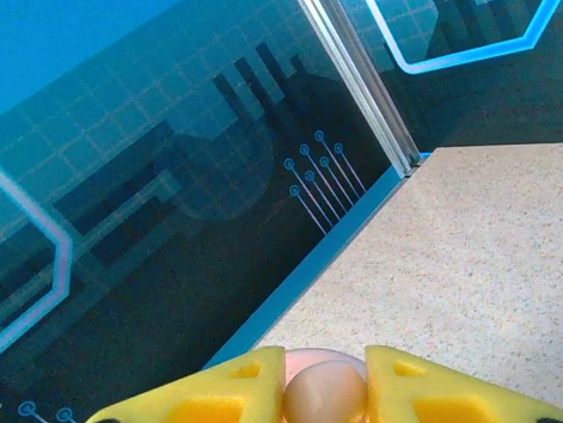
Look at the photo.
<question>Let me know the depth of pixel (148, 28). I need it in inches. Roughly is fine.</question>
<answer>24</answer>
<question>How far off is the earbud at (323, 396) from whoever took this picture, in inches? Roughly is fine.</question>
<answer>3</answer>
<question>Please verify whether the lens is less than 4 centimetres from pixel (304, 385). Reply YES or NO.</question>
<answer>NO</answer>
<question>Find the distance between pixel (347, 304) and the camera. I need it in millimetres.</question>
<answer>595</answer>
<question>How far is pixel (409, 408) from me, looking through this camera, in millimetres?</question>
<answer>66</answer>
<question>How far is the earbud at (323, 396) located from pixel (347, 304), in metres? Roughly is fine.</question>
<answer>0.53</answer>
